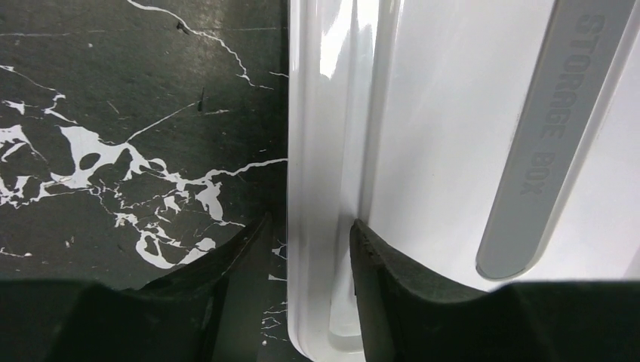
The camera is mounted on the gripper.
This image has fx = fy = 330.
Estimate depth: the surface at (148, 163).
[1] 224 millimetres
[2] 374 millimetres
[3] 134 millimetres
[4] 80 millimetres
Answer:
3
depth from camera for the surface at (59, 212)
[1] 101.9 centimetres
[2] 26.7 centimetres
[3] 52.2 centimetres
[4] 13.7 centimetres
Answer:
4
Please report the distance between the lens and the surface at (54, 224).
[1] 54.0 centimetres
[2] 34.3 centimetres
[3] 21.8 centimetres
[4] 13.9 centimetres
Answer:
4
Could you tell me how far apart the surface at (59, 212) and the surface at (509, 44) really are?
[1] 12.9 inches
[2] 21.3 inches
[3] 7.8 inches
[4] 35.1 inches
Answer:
3
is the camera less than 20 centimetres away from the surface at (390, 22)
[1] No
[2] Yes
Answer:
2
